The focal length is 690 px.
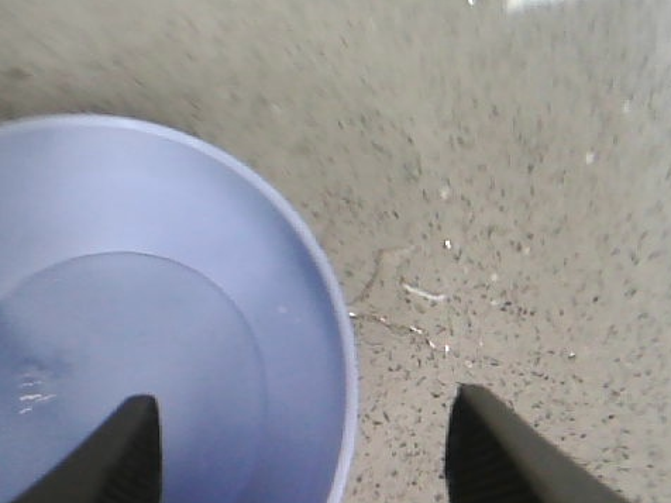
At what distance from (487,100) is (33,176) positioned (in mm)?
182

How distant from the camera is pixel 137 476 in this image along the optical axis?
96 millimetres

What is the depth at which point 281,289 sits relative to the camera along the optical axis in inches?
8.15

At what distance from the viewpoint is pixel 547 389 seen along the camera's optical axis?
256 mm

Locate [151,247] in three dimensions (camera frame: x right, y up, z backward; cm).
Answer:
(-6.5, 0.1, -24.2)

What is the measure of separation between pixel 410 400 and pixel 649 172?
0.137 m

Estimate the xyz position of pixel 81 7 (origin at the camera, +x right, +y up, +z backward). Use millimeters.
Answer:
(-108, 104, -292)

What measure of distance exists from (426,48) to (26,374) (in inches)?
8.05

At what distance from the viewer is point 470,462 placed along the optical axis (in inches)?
4.09

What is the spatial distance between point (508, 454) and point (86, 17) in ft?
0.879

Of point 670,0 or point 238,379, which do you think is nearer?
point 238,379

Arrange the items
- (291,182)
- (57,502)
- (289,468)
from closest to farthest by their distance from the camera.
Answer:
1. (57,502)
2. (289,468)
3. (291,182)

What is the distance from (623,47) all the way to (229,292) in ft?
0.666

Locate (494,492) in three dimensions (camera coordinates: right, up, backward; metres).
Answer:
(0.021, -0.032, -0.094)

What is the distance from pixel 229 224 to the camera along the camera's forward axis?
0.693ft

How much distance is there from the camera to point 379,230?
270 millimetres

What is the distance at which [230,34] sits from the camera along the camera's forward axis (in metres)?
0.293

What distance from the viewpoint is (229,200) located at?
7.96 inches

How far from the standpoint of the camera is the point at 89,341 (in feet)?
0.786

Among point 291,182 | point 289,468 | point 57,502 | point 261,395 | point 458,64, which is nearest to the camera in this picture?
point 57,502

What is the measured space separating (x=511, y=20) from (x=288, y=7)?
9.7 cm

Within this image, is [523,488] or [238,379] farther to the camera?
[238,379]

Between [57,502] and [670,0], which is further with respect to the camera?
[670,0]
